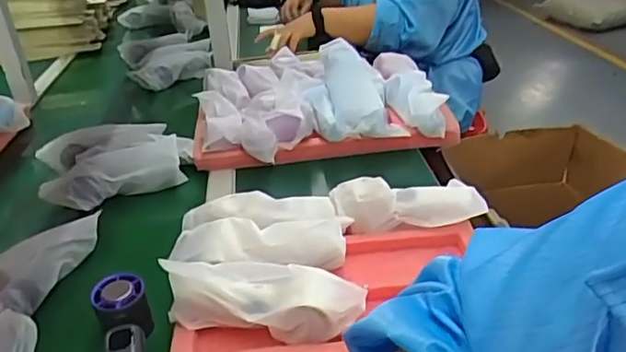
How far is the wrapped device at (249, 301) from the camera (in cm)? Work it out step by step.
Endpoints: (173, 294), (365, 308)
Physical size ~ 18.6 cm
Size in pixels = sqrt((365 - 173)**2 + (308 - 294)**2) = 193 px
Focal length ~ 560 px
Depth = focal length * physical size / size in pixels = 560 * 18.6 / 193 = 54.0 cm
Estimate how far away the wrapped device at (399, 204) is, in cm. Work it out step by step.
Endpoints: (332, 202), (487, 203)
Physical size ~ 18.5 cm
Size in pixels = sqrt((487 - 332)**2 + (203 - 202)**2) = 155 px
Depth = focal length * physical size / size in pixels = 560 * 18.5 / 155 = 66.8 cm
